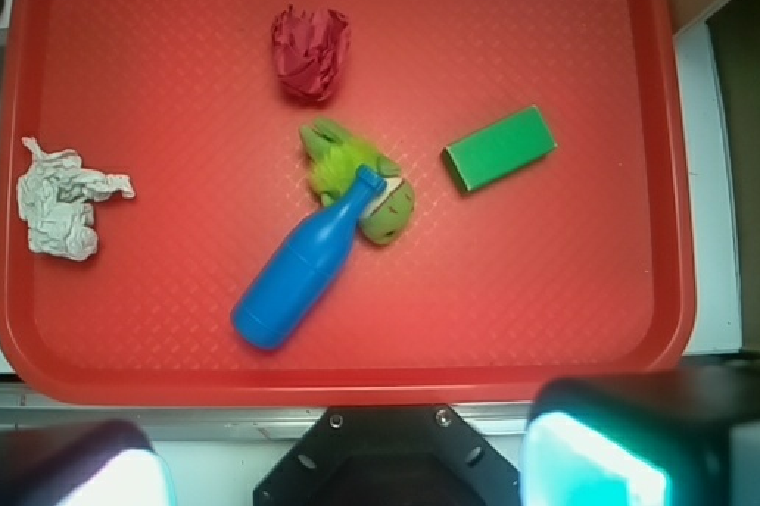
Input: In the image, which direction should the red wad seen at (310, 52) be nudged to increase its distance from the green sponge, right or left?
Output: Left.
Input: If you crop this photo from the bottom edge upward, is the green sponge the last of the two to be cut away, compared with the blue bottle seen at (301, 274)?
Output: Yes.
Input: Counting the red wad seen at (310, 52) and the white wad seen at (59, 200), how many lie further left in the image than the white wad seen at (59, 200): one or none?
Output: None.
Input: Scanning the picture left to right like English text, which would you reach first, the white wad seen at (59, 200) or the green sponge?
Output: The white wad.
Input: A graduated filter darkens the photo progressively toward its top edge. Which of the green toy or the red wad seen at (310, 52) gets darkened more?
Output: The red wad.
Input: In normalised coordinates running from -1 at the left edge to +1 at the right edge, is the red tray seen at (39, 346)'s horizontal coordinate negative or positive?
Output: Negative.
